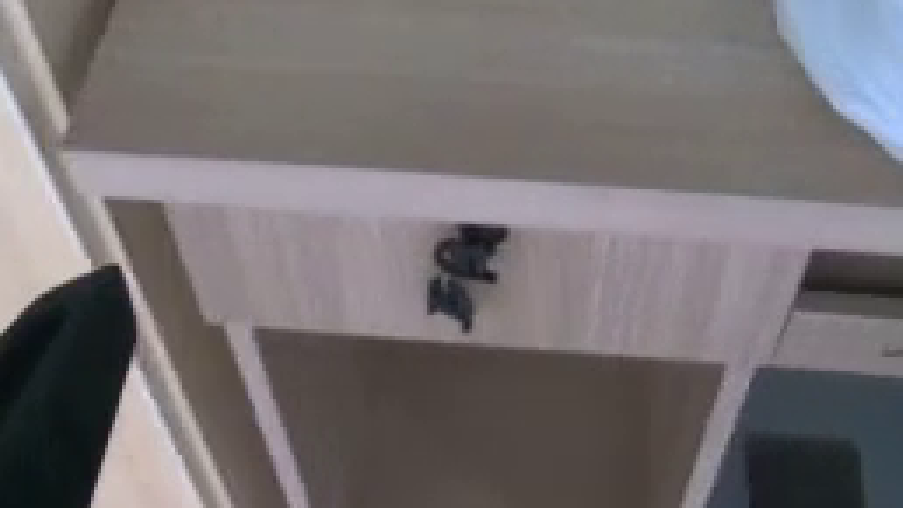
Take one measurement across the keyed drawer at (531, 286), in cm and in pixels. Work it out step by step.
True size ~ 27.7 cm
Opposite edges: (186, 261), (790, 306)
Size in the image = sqrt((790 - 186)**2 + (306 - 261)**2) = 606 px
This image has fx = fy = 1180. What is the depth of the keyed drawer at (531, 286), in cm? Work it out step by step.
Distance = focal length * true size / size in the image = 1180 * 27.7 / 606 = 53.9 cm
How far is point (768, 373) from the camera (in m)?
1.213
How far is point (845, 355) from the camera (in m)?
0.565
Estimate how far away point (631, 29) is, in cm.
49.9
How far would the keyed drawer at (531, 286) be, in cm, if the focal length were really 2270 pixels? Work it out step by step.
Distance = focal length * true size / size in the image = 2270 * 27.7 / 606 = 103.8 cm
